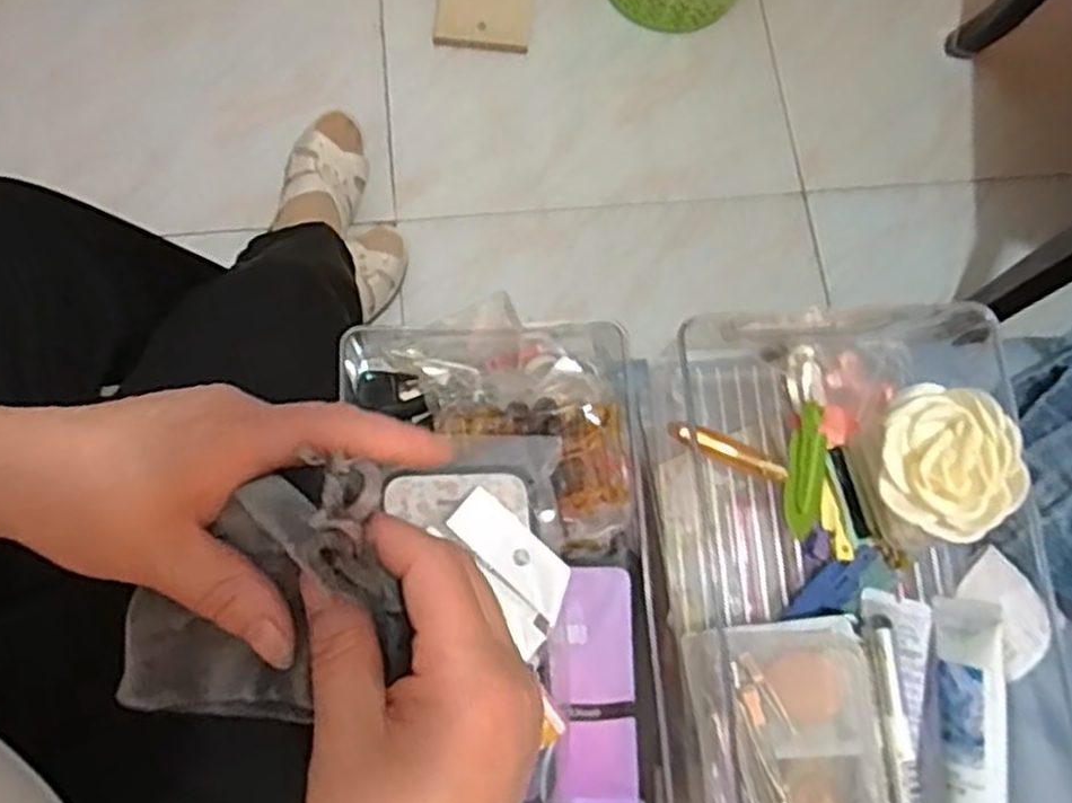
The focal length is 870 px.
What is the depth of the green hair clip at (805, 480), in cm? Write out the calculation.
Endpoints: (814, 402), (798, 540)
Physical size ~ 7.0 cm
Size in pixels = sqrt((814 - 798)**2 + (540 - 402)**2) = 139 px
Depth = focal length * physical size / size in pixels = 870 * 7.0 / 139 = 43.8 cm
